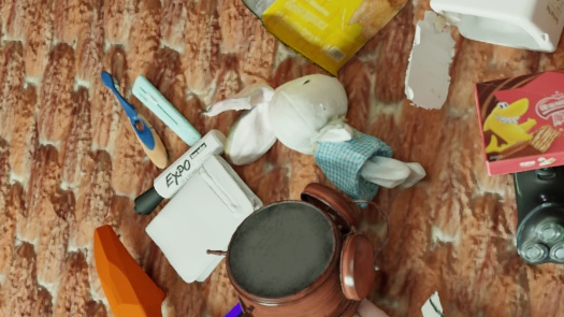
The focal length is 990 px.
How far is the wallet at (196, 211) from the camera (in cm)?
98.6
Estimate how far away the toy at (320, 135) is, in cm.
91.1
